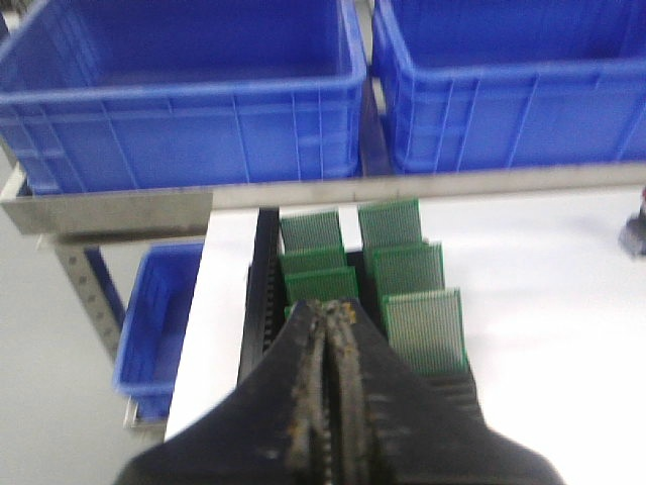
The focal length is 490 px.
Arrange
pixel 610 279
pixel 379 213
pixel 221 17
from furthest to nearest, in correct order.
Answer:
pixel 221 17
pixel 610 279
pixel 379 213

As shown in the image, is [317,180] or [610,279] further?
[317,180]

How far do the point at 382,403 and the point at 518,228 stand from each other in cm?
55.8

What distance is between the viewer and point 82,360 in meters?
1.39

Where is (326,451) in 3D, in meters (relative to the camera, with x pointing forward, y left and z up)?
(0.090, 0.000, -0.042)

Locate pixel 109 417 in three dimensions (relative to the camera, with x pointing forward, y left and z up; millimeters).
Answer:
(1248, 536, -494)

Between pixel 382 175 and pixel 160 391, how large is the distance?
1.822ft

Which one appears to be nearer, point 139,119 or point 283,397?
point 283,397

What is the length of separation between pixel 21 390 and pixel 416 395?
1.55 m

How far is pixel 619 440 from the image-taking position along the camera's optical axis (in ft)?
1.27

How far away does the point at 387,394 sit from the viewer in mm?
77

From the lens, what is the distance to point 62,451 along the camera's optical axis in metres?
1.19

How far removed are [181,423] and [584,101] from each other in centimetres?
53.4

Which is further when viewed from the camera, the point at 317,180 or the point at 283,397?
the point at 317,180

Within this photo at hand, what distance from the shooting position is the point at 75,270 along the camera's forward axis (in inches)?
34.51

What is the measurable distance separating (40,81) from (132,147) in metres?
0.18

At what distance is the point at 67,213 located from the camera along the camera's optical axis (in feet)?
2.10

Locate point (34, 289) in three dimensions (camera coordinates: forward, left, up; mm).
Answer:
(1619, 937, -225)

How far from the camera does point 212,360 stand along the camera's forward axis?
0.46m

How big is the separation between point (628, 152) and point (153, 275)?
0.91m

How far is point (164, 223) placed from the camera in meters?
0.66

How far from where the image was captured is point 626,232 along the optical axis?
0.55 metres

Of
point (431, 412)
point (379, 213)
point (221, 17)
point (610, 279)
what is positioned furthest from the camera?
point (221, 17)
